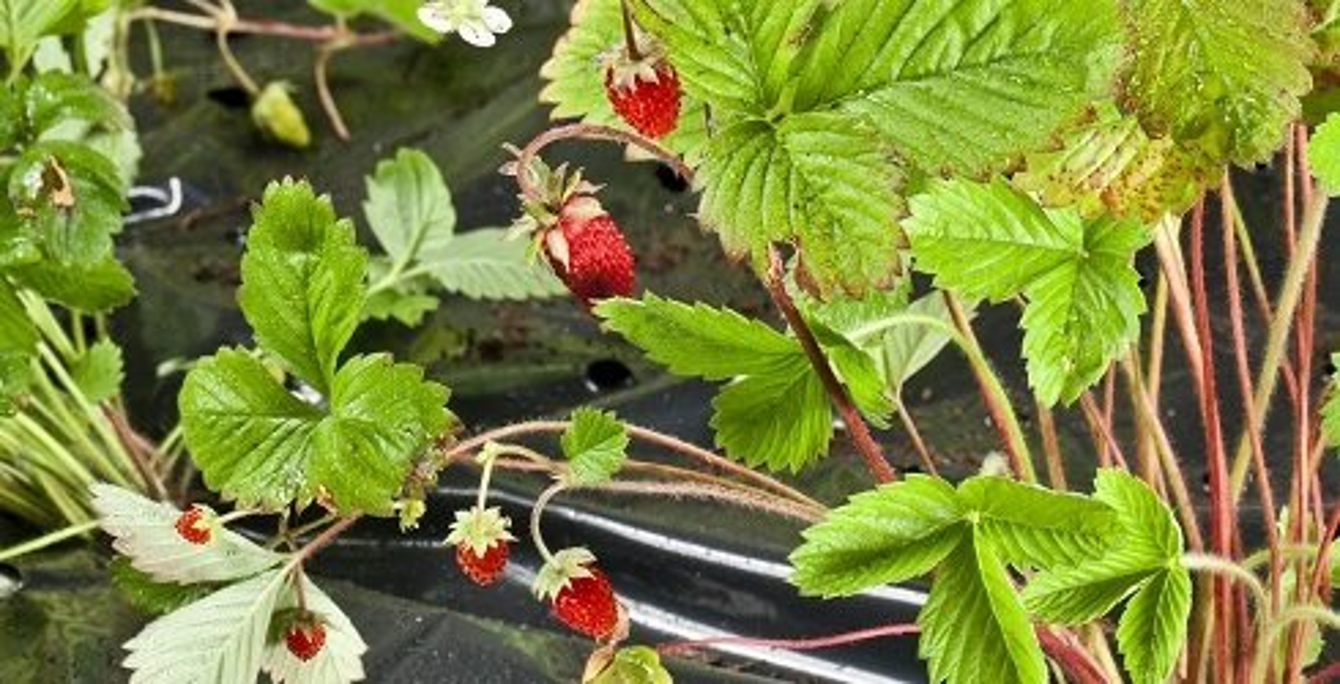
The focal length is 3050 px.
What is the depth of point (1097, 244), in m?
0.572
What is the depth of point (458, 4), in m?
0.550
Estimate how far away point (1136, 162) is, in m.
0.555
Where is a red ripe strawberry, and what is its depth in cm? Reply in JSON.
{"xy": [589, 253], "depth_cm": 54.8}
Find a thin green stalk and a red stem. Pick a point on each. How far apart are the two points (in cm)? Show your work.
Thin green stalk: at (1278, 337), depth ≈ 62.5 cm
Red stem: at (791, 644), depth ≈ 62.7 cm
Difference across the image ≈ 11.8 cm
Depth difference = 62.7 − 62.5 = 0.2 cm
Total distance = √(difference across the image² + depth difference²) = √(11.8² + 0.2²) = 11.8 cm
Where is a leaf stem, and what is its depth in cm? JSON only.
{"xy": [827, 373], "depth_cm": 56.6}
